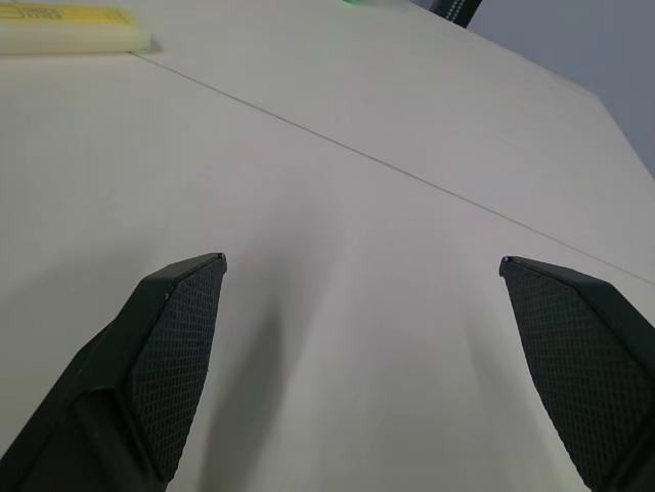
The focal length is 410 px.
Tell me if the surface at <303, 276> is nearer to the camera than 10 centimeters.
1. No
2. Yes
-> 1
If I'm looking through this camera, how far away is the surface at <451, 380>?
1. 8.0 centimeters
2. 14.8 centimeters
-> 2
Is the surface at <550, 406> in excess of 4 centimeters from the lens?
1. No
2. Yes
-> 2
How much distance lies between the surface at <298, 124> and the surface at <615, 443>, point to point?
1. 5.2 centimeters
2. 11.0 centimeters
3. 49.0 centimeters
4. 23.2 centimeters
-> 4
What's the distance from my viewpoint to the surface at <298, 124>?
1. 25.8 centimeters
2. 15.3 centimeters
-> 1
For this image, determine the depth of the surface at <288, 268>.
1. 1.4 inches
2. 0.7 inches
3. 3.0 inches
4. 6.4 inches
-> 4
